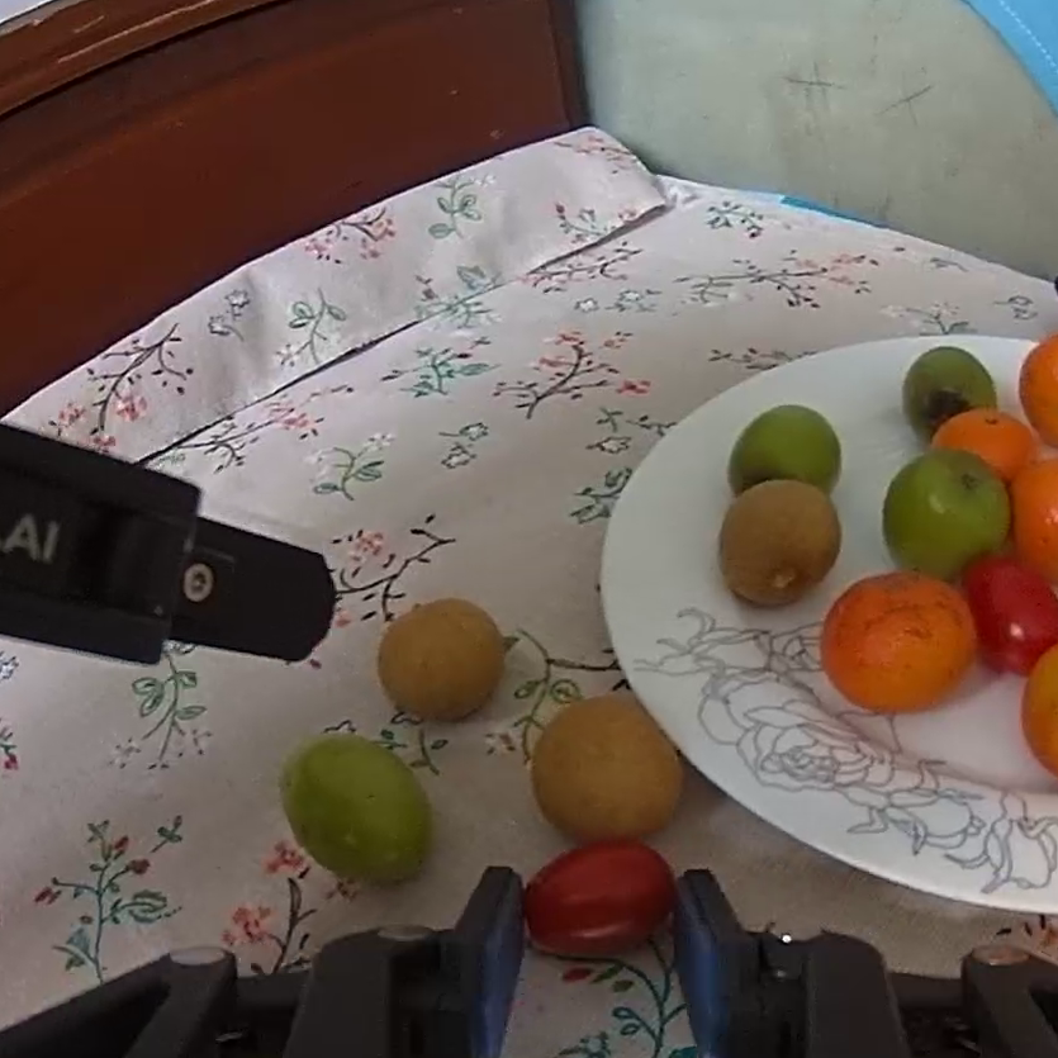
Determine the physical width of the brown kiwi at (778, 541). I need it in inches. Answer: approx. 1.1 inches
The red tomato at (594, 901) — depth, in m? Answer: approx. 0.151 metres
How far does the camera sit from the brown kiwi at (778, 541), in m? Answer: approx. 0.206 metres
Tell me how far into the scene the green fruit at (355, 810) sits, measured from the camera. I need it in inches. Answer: approx. 6.9 inches
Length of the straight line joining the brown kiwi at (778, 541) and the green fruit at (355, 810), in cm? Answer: approx. 10.7 centimetres
